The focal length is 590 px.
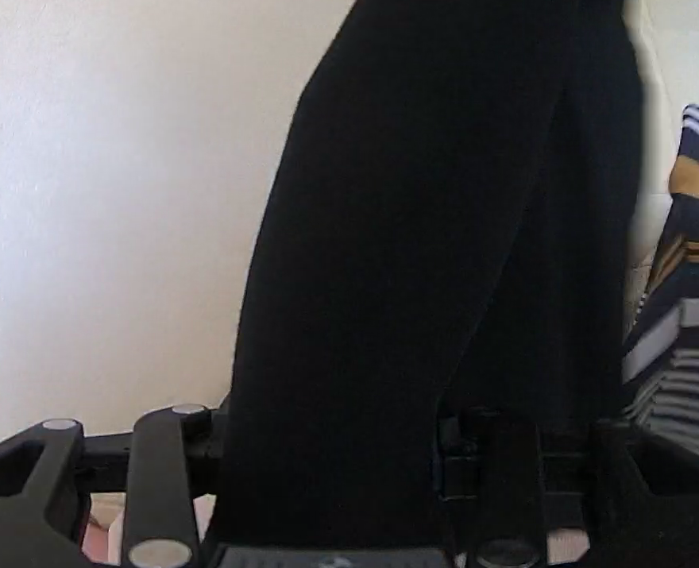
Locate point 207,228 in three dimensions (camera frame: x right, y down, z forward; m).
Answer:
(-0.192, -0.074, 0.790)

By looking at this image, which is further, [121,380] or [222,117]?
[121,380]

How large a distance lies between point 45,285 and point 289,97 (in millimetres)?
490

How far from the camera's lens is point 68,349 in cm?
92.9

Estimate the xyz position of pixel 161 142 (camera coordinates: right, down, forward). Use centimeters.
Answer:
(-23.8, -17.7, 71.3)

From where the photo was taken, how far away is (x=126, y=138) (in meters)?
0.705

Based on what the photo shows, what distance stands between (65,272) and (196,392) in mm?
306

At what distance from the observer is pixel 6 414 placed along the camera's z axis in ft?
3.416

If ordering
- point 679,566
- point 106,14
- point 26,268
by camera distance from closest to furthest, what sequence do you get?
point 679,566
point 106,14
point 26,268

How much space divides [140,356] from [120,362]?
43 mm

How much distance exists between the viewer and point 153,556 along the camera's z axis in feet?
0.206

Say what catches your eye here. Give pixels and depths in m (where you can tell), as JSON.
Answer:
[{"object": "plain cream wall", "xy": [28, 54], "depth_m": 0.624}, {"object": "black garment", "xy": [425, 213]}, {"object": "pale bedding", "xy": [679, 38], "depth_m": 0.506}]

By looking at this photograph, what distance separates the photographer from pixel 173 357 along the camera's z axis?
0.937m

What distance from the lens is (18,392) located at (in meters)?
0.999

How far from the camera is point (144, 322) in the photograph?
2.927 feet

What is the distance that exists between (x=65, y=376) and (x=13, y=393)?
15.1 centimetres

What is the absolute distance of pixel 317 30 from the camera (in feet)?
2.086

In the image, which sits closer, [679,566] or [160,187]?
[679,566]
